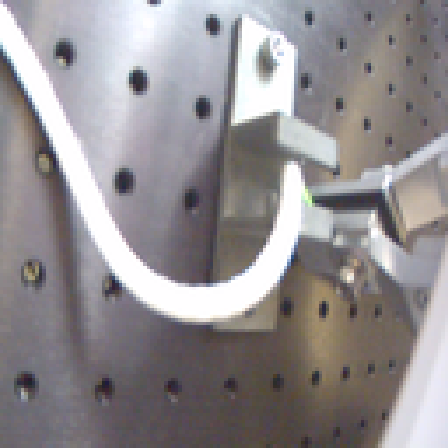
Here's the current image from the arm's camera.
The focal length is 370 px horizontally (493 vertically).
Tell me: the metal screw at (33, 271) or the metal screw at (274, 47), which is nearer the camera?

The metal screw at (33, 271)

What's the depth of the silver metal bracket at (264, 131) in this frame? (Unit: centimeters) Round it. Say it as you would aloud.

Eleven centimetres

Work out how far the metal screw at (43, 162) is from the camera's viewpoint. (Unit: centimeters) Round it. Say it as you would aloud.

Eleven centimetres

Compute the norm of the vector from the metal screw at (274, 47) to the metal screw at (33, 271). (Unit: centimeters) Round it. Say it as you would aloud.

Eleven centimetres

